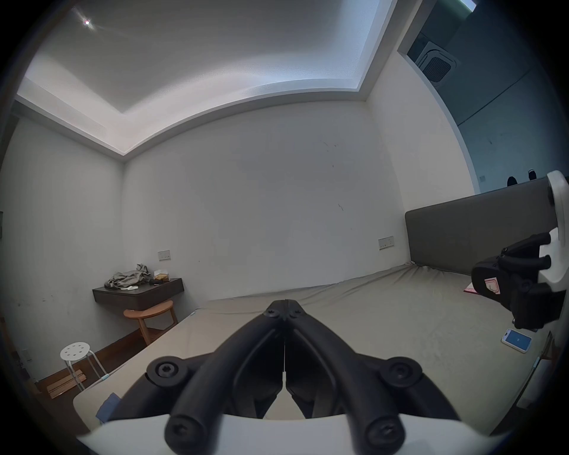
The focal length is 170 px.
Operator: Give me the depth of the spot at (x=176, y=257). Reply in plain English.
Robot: Relative to the camera, the spot at (x=176, y=257) sits at a depth of 4.7 ft.
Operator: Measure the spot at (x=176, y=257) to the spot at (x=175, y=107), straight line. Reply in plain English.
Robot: As the crow flies, the spot at (x=176, y=257) to the spot at (x=175, y=107) is 5.8 ft.
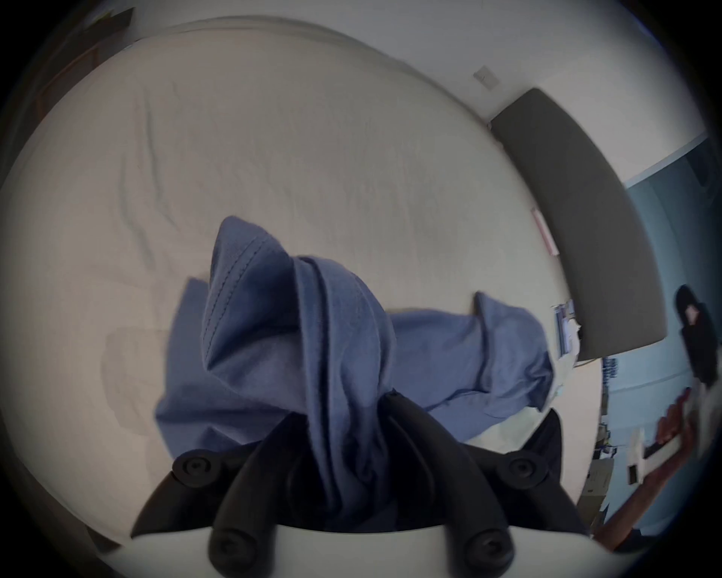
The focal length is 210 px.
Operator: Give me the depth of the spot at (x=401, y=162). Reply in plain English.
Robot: Relative to the camera, the spot at (x=401, y=162) sits at a depth of 0.8 ft.
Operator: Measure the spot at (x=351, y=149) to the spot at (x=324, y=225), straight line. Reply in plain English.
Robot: As the crow flies, the spot at (x=351, y=149) to the spot at (x=324, y=225) is 0.4 ft.
